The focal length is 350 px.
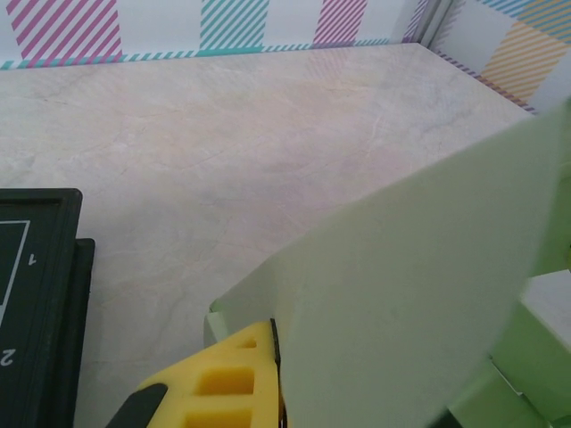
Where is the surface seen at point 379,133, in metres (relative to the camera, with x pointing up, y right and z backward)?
(0.082, 0.099, -0.351)

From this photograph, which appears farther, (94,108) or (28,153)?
(94,108)

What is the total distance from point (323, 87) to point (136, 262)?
0.945 feet

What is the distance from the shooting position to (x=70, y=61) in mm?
338

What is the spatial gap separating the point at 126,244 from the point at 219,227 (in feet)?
0.182

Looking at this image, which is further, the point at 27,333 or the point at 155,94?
the point at 155,94

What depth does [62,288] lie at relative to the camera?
13.6cm

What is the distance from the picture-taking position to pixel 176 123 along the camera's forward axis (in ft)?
0.945

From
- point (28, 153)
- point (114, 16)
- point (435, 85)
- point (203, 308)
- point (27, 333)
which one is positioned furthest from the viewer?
point (435, 85)

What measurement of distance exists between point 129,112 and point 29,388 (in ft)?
0.741

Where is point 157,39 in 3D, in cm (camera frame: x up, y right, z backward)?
(18.8, -13.2, -37.2)

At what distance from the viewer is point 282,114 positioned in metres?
0.333

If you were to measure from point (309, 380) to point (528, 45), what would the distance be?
2.138ft

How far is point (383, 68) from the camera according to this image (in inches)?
18.52

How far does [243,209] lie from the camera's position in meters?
0.240

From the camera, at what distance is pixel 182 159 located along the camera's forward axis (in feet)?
0.856

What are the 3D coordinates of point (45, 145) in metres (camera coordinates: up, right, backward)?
(0.048, -0.162, -0.239)

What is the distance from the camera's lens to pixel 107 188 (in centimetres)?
22.6

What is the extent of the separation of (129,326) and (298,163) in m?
0.177

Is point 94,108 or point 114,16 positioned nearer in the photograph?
point 94,108

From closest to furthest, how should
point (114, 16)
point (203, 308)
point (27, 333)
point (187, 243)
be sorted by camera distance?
point (27, 333) < point (203, 308) < point (187, 243) < point (114, 16)

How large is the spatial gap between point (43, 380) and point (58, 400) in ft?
0.104

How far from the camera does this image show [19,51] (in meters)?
0.311
